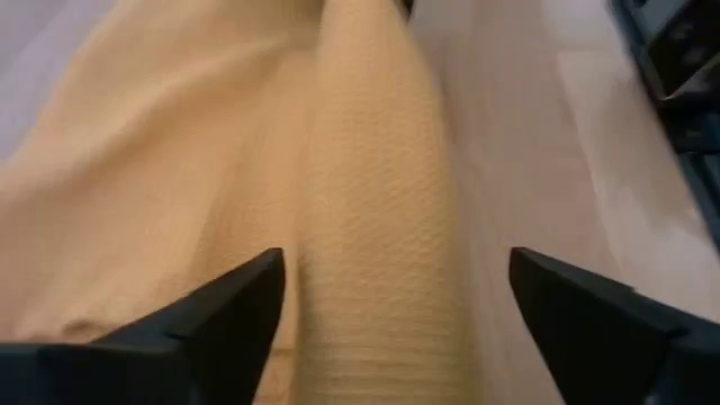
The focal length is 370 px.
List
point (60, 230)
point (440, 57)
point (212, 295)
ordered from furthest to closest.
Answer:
1. point (440, 57)
2. point (60, 230)
3. point (212, 295)

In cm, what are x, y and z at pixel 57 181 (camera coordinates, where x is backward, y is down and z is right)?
(-17.5, -1.2, -14.8)

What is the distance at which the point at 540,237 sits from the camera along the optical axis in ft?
0.538

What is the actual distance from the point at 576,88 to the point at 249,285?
22.0cm

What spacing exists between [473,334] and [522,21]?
217 mm

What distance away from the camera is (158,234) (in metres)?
0.159

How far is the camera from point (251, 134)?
19.0 cm

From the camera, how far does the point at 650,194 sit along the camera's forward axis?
0.176 m

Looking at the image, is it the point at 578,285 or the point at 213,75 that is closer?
the point at 578,285

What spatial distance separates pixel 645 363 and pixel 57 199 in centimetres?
22.3

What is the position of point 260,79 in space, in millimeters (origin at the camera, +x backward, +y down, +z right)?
(-210, -74, -60)

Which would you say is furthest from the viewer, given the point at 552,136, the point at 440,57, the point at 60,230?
the point at 440,57

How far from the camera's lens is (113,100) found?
0.200 metres

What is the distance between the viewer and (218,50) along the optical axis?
8.55 inches

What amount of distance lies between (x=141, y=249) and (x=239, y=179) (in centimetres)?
5.1

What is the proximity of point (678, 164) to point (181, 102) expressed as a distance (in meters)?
0.264

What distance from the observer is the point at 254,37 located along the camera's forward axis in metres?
0.224

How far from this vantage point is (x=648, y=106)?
0.207 m

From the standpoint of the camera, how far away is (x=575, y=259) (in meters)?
0.159

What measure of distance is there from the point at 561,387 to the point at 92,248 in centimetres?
18.1

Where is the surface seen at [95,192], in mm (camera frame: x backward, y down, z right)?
(-172, -7, -128)

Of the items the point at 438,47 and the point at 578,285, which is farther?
the point at 438,47

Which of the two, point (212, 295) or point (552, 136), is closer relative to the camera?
point (212, 295)
